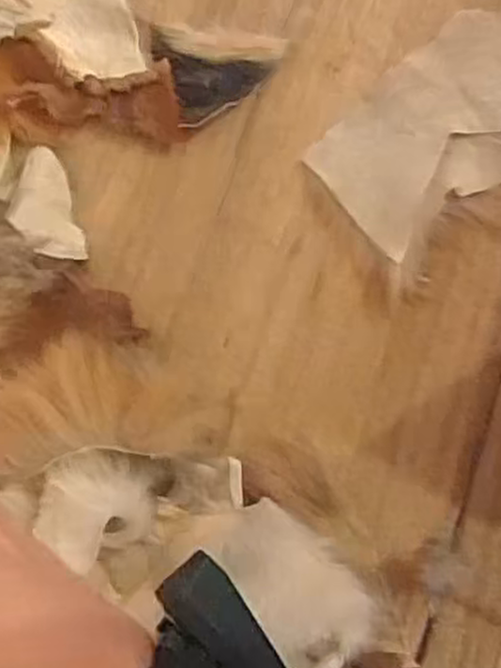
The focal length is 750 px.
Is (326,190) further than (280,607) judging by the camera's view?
Yes

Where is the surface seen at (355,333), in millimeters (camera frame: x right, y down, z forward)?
(68, -1, 493)

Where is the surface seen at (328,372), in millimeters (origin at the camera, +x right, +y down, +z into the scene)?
(51, 24, 491)

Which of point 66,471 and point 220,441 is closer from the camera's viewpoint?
point 66,471

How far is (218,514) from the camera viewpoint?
1.430 feet

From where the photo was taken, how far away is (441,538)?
18.53 inches

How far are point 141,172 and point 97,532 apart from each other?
0.254m

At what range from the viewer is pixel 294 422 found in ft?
1.592

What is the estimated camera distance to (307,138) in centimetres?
51.6

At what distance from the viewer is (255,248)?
51.4 centimetres

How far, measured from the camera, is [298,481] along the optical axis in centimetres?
47.0

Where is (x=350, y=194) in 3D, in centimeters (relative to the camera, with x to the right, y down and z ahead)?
(6.8, -9.6, 50.6)

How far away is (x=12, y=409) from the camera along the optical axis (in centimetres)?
42.4

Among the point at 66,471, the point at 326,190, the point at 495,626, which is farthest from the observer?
the point at 326,190

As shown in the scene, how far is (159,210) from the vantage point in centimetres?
52.4

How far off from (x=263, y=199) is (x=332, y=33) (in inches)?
5.36

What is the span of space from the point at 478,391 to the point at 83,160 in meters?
0.313

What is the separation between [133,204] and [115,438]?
18.1 cm

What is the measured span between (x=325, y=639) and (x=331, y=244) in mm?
240

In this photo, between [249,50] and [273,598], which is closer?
[273,598]

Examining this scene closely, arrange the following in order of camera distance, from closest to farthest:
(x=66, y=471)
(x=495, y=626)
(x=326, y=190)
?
(x=66, y=471), (x=495, y=626), (x=326, y=190)

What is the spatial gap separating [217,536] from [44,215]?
0.237 m

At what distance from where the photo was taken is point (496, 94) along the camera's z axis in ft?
1.643
